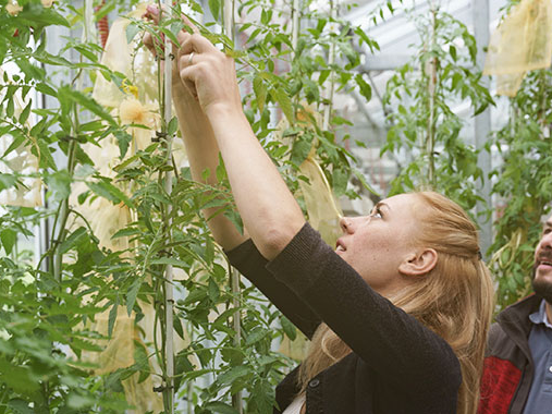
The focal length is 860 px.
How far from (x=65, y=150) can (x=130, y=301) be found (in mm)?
271

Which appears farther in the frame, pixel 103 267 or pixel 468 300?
pixel 468 300

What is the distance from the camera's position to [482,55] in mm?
3640

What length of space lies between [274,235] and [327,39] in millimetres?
1167

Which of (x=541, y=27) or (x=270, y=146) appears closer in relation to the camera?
(x=270, y=146)

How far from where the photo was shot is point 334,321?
1.08 m

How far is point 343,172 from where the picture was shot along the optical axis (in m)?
2.02

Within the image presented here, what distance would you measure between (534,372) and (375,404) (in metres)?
1.21

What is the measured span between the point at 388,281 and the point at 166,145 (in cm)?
43

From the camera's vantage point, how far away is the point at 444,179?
3052mm

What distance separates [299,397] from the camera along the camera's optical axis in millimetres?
1372

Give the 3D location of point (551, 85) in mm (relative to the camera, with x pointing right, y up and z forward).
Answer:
(1030, 454, 3167)

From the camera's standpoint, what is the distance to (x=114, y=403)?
2.02ft

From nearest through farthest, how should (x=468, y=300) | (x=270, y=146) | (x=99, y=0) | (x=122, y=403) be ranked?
(x=122, y=403)
(x=468, y=300)
(x=270, y=146)
(x=99, y=0)

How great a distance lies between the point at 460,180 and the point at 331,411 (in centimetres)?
186

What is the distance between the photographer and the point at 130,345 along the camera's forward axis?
67.7 inches

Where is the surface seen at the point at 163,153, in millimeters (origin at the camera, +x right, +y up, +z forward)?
(-164, 79, 1262)

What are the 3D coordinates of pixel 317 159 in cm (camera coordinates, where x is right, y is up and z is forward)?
(10, 11, 201)

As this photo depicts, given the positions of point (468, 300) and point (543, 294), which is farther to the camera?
point (543, 294)

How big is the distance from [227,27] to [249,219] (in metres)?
0.49

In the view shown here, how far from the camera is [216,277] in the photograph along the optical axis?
4.46 ft

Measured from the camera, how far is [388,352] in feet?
3.67

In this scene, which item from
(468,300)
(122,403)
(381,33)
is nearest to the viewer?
(122,403)
